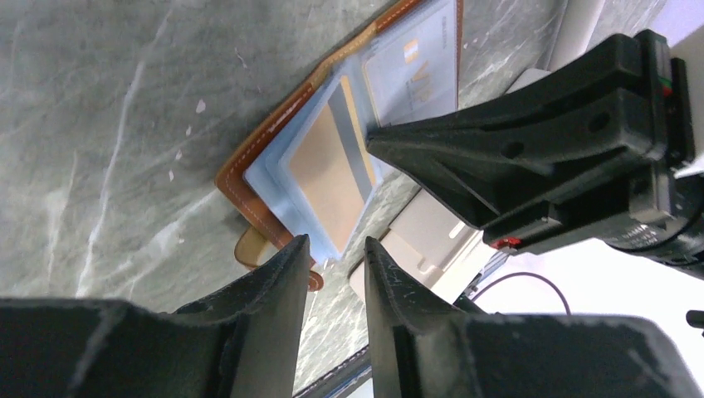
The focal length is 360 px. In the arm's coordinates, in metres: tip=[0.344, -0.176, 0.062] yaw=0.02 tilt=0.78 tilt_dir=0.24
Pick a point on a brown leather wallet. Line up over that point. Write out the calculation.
Brown leather wallet: at (267, 230)
Where the gripper would land: (290, 204)
Gap right in the image ≈ -0.010 m
Gap up in the image ≈ -0.014 m
Image right, in the arm's axes = (cos(yaw), sin(yaw)) = (cos(0.02), sin(0.02)) = (1.000, 0.020)
Image up, in the arm's axes = (-sin(yaw), cos(yaw)) = (-0.020, 1.000)
Move = gap right × image right + gap up × image up = -0.010 × (1.000, 0.020) + (-0.014) × (-0.020, 1.000) = (-0.010, -0.014) m
Goal = tip + move = (0.344, -0.176) + (-0.010, -0.014) = (0.334, -0.190) m
Distance to move = √((-0.010)² + (-0.014)²) = 0.017 m
Lined up before moving (within 0.02 m)? 0.017 < 0.02, so yes
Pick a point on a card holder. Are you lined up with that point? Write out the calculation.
Card holder: at (275, 182)
Where the gripper would land: (290, 204)
Gap right in the image ≈ -0.005 m
Gap up in the image ≈ 0.015 m
Image right, in the arm's axes = (cos(yaw), sin(yaw)) = (cos(0.02), sin(0.02)) = (1.000, 0.020)
Image up, in the arm's axes = (-sin(yaw), cos(yaw)) = (-0.020, 1.000)
Move = gap right × image right + gap up × image up = -0.005 × (1.000, 0.020) + 0.015 × (-0.020, 1.000) = (-0.005, 0.015) m
Goal = tip + move = (0.344, -0.176) + (-0.005, 0.015) = (0.339, -0.161) m
Distance to move = √((-0.005)² + 0.015²) = 0.016 m
Lined up (within 0.02 m)? 0.016 < 0.02, so yes
